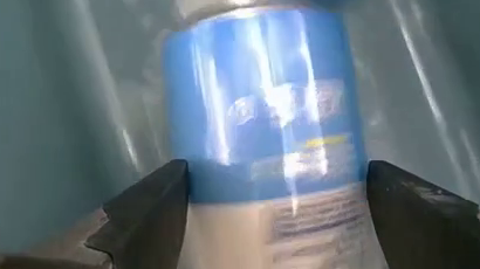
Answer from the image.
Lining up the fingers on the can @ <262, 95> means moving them 0.5cm to the left and 2.4cm up.
